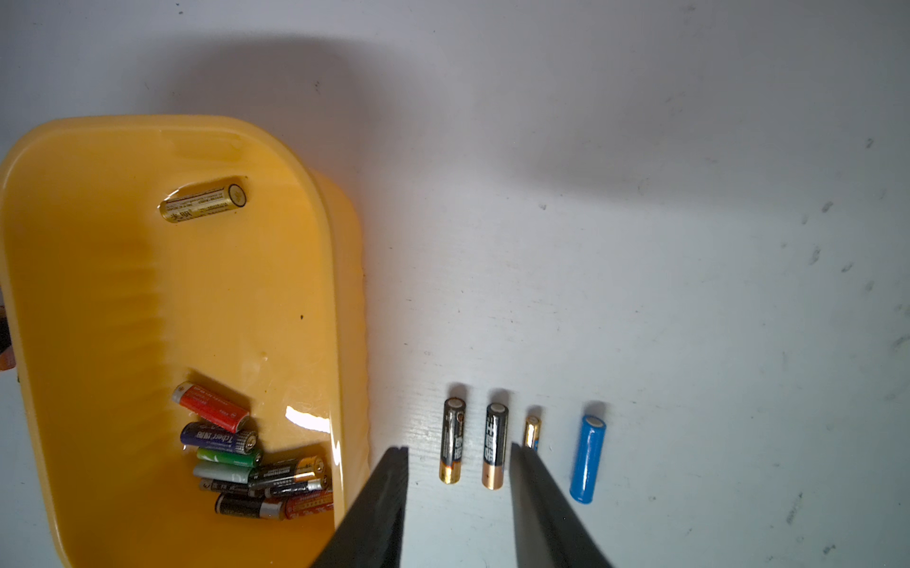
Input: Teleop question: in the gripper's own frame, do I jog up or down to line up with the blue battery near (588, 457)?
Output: It's down.
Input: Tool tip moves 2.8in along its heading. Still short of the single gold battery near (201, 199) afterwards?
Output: yes
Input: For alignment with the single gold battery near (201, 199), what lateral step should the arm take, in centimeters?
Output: My estimate is 15.1cm to the left.
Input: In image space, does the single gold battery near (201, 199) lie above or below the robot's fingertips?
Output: In the picture, the single gold battery near (201, 199) is above the robot's fingertips.
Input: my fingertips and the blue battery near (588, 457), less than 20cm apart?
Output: yes
